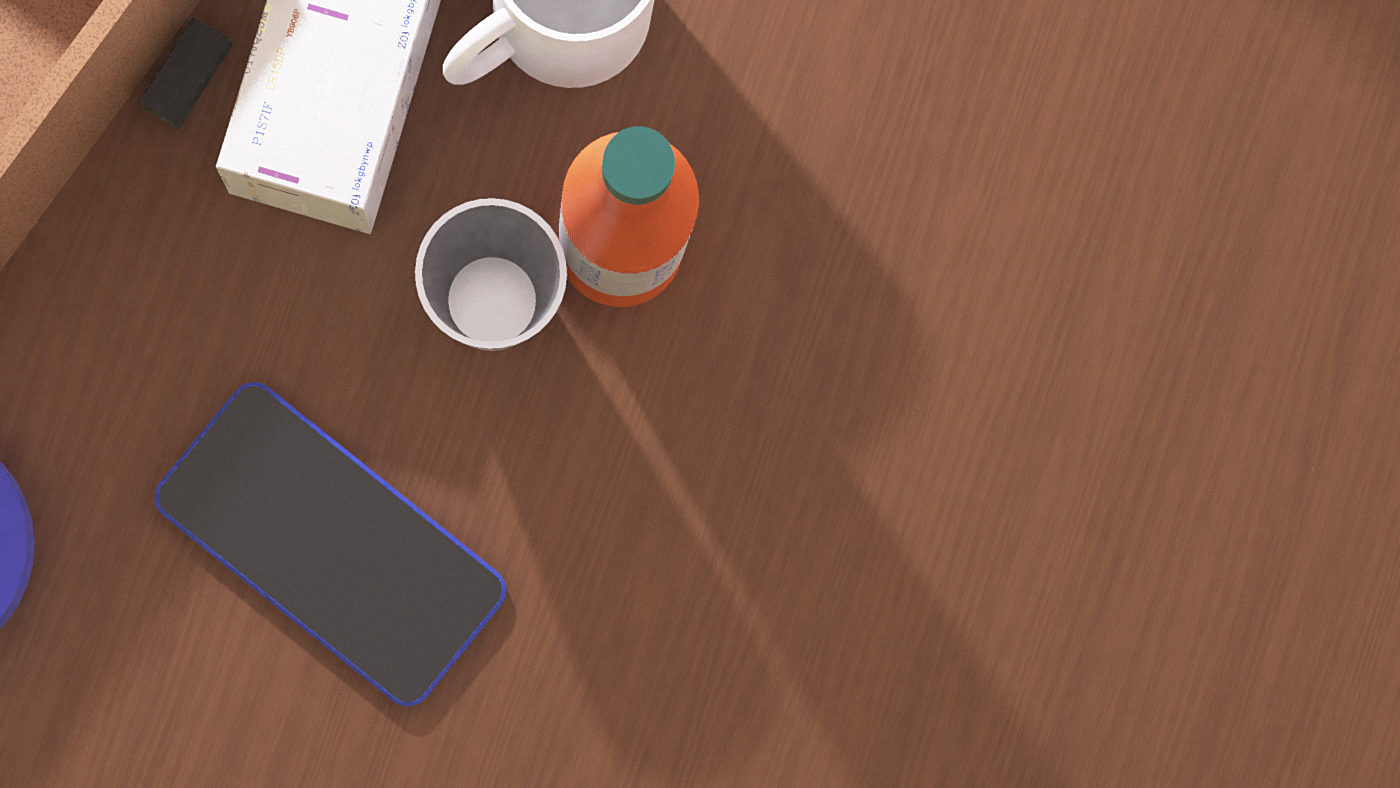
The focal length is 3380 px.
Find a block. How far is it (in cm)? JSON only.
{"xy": [185, 73], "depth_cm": 160.3}
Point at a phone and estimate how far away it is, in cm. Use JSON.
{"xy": [330, 544], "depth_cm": 158.8}
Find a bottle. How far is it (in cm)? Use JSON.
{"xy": [627, 216], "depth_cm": 143.4}
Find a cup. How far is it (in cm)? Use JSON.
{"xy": [491, 273], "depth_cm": 161.0}
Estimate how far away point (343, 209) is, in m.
1.555
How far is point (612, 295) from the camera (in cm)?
157.8
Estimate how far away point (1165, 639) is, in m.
1.614
